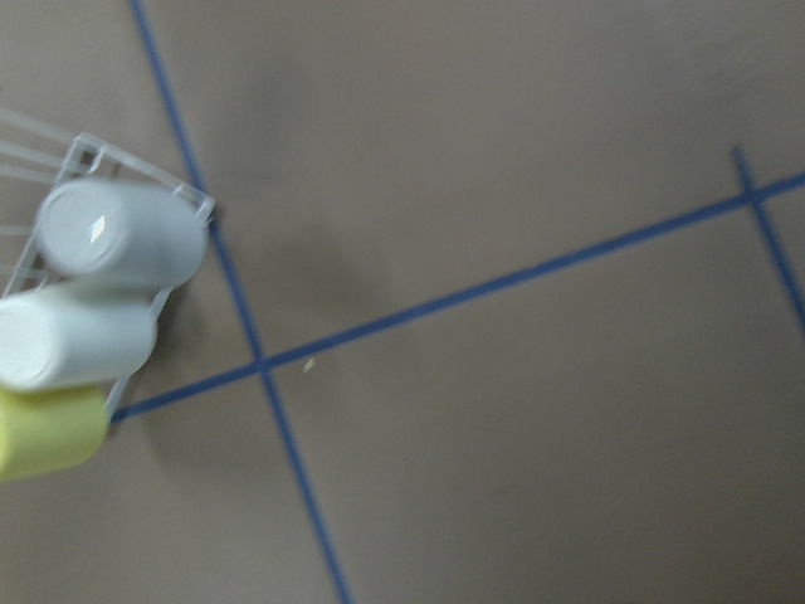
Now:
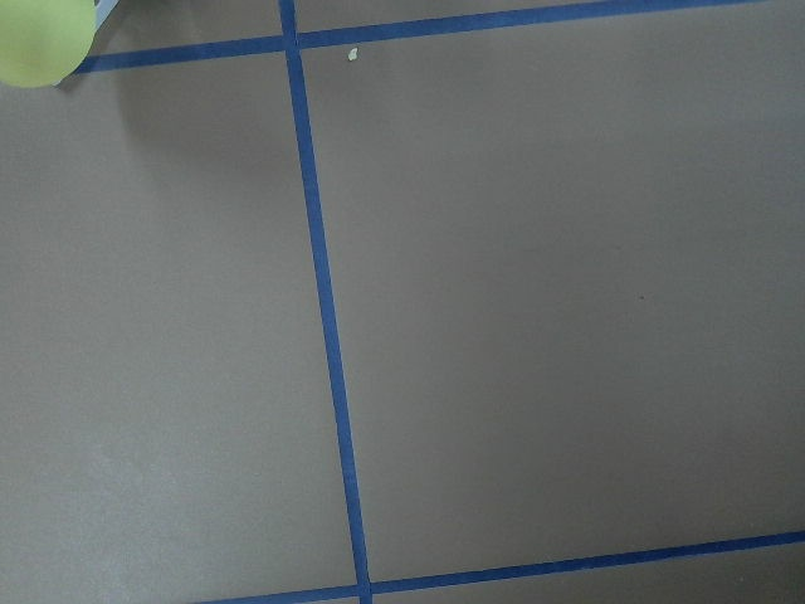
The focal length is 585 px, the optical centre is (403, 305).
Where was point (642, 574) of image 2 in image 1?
out of view
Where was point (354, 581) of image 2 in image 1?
out of view
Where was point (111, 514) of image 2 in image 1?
out of view
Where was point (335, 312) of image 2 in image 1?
out of view
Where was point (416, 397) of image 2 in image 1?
out of view
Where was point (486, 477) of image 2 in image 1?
out of view
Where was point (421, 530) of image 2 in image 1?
out of view
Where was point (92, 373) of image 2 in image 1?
out of view
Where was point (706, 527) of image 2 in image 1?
out of view
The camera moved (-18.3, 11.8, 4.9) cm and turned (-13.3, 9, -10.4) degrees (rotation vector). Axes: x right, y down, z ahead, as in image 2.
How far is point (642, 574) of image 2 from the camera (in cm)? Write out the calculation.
Same point in image 1: out of view, so can't triangulate
Depth by eye ~ 45.6 cm
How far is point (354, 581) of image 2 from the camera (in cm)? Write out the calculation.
Same point in image 1: out of view, so can't triangulate
Depth by eye ~ 45.0 cm
